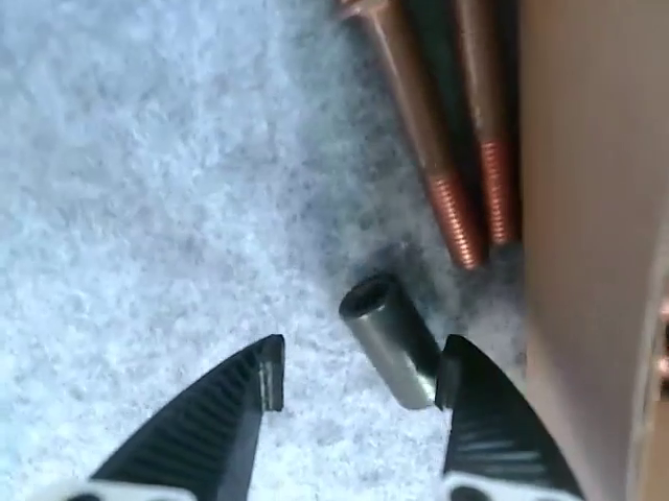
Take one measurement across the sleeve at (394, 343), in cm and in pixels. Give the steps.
True size: about 1.7 cm
Opposite edges: (371, 360), (424, 324)
Size in pixels = sqrt((424 - 371)^2 + (360 - 324)^2) = 64 px
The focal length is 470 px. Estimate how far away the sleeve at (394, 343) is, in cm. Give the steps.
Depth = focal length * true size / size in pixels = 470 * 1.7 / 64 = 12.5 cm
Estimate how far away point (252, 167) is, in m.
0.12
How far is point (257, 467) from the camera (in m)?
0.17
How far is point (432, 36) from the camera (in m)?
0.10
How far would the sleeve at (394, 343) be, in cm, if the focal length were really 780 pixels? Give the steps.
Depth = focal length * true size / size in pixels = 780 * 1.7 / 64 = 20.7 cm
